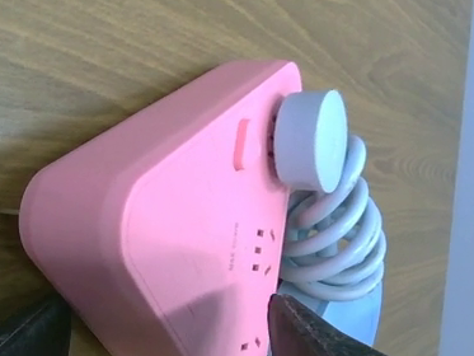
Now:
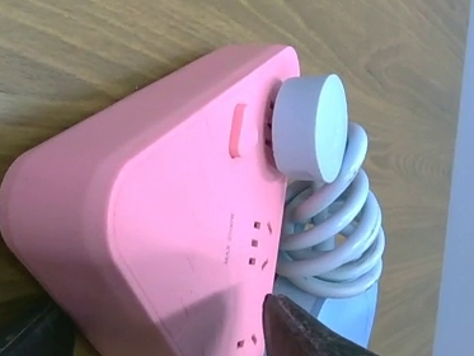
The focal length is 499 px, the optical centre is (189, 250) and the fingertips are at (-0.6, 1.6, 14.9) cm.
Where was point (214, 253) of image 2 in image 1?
[219, 260]
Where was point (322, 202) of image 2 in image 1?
[323, 210]
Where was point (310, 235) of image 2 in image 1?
[313, 242]
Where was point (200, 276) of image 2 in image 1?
[206, 282]
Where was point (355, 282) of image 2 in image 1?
[357, 286]
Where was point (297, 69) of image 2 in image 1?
[299, 84]
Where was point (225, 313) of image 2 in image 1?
[231, 317]
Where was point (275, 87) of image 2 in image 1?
[277, 101]
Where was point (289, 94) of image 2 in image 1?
[290, 109]
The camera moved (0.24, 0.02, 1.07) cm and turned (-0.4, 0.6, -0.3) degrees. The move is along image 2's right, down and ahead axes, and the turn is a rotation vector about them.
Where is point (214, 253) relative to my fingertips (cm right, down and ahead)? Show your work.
Same point in image 1: (219, 260)
Lens distortion: small
Without the rotation = (219, 260) rotated by (0.4, -0.6, 0.3) degrees = (214, 257)
Parallax in y = 257 − 253 = 4 px, too small to triangulate
Depth ≈ 14.1 cm
Right of the camera = (x − centre x) × depth ÷ focal length = (214 − 189) × 14.1 ÷ 499 = 0.7 cm
Down from the camera = (y − centre y) × depth ÷ focal length = (253 − 250) × 14.1 ÷ 499 = 0.1 cm
From the fingertips = (right, down, depth) − fingertips = (0.7, 0.1, 14.1) − (-0.6, 1.6, 14.9) = (1.3, -1.5, -0.8) cm
Would closing now pinch that exact spot? maybe
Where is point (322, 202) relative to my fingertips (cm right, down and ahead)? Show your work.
Same point in image 1: (323, 210)
Lens distortion: small
Without the rotation = (323, 210) rotated by (0.4, -0.6, 0.3) degrees = (318, 207)
Parallax in y = 207 − 202 = 5 px, too small to triangulate
Depth ≈ 18.6 cm
Right of the camera = (x − centre x) × depth ÷ focal length = (322 − 189) × 18.6 ÷ 499 = 5.0 cm
Down from the camera = (y − centre y) × depth ÷ focal length = (202 − 250) × 18.6 ÷ 499 = -1.8 cm
From the fingertips = (right, down, depth) − fingertips = (5.0, -1.8, 18.6) − (-0.6, 1.6, 14.9) = (5.6, -3.4, 3.7) cm
Would closing now pinch that exact spot? no
